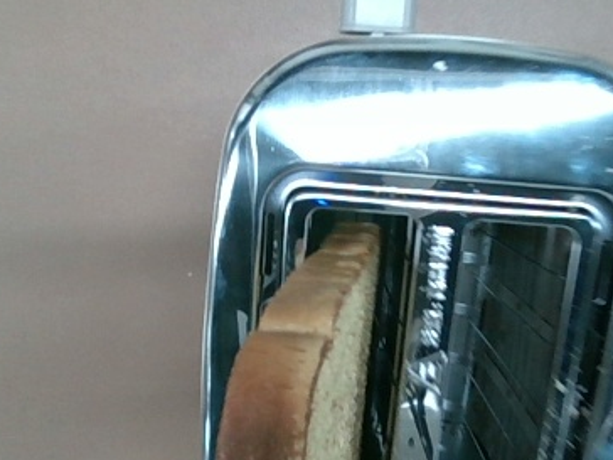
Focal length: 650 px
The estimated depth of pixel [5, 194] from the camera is 40 centimetres.
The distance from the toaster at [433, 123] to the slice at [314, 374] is 10 centimetres.
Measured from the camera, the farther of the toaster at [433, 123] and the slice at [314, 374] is the toaster.
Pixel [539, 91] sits 21 centimetres from the camera.
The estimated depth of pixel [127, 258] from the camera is 41 centimetres.
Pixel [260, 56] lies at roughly 39 centimetres from the camera.
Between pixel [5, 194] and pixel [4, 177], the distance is 1 centimetre.
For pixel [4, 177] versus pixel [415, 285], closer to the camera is pixel [415, 285].
